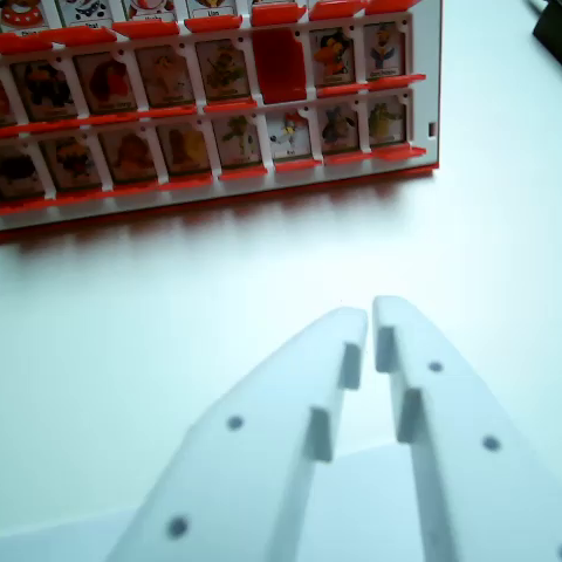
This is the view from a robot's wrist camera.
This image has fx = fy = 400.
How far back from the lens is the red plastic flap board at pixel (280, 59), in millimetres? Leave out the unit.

228

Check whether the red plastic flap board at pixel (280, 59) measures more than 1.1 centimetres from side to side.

yep

